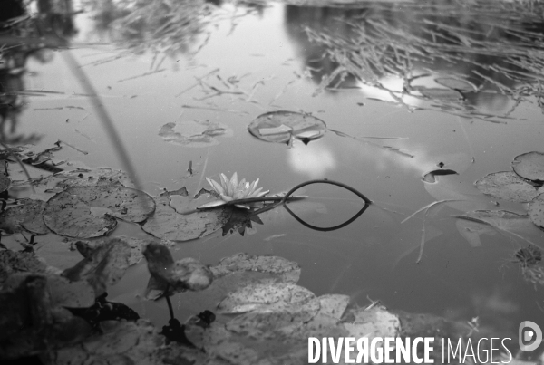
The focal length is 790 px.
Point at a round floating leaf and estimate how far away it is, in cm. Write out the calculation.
Location: (92, 209)
Edges: (43, 216), (153, 201)
Apparent span = sqrt((153 - 43)**2 + (216 - 201)**2) = 111 px
Real span ~ 20.2 cm
Distance = focal length * real span / apparent span = 790 * 20.2 / 111 = 143.8 cm
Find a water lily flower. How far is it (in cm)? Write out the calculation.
Location: (234, 190)
Edges: (214, 189), (269, 190)
Apparent span = sqrt((269 - 214)**2 + (190 - 189)**2) = 55 px
Real span ~ 10.4 cm
Distance = focal length * real span / apparent span = 790 * 10.4 / 55 = 149.4 cm
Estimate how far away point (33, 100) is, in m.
1.87
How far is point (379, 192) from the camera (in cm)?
153.1
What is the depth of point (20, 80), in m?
1.98
